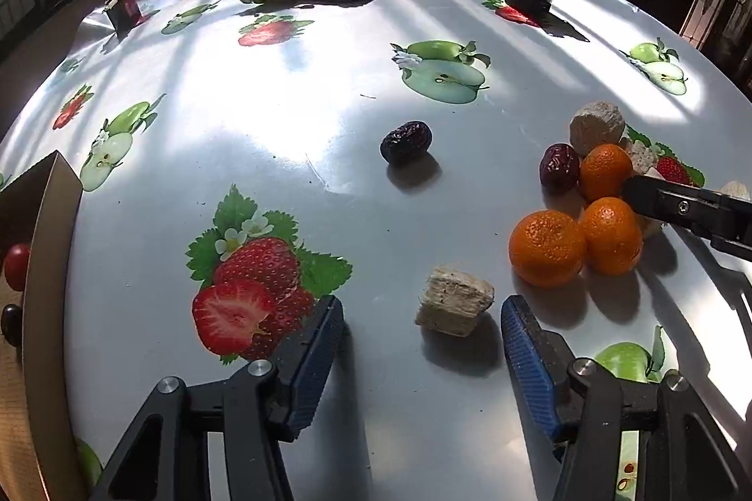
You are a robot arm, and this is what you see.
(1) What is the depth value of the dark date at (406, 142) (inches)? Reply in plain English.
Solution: Looks like 6.1 in.
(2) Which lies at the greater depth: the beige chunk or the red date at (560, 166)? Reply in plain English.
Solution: That's the red date.
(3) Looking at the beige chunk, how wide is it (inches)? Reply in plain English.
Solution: 0.8 in or so.
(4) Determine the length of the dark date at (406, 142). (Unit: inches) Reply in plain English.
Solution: It measures roughly 1.1 in.
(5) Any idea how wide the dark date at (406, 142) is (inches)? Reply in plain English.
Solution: I'd estimate 0.7 in.
